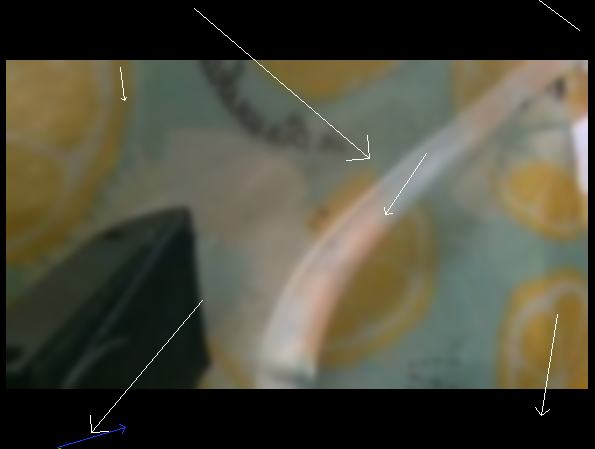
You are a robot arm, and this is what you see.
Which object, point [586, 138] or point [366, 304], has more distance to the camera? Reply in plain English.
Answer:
Of point [586, 138] and point [366, 304], the one farther from the camera is point [586, 138].
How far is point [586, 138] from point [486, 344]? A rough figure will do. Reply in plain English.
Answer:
The distance from point [586, 138] to point [486, 344] is 7 inches.
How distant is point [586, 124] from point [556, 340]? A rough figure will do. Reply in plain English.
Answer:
The actual distance between point [556, 340] and point [586, 124] is close to 7 inches.
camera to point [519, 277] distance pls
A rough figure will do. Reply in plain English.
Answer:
Relative to the camera, point [519, 277] sits at a depth of 6 inches.
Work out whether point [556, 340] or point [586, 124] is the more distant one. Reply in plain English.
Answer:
In this photo, of point [556, 340] and point [586, 124], the more distant one is point [586, 124].
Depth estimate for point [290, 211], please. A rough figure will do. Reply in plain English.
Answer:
In this image, the depth of point [290, 211] is roughly 5 inches.
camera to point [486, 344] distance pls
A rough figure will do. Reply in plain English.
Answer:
Point [486, 344] appears at a camera distance of 6 inches.
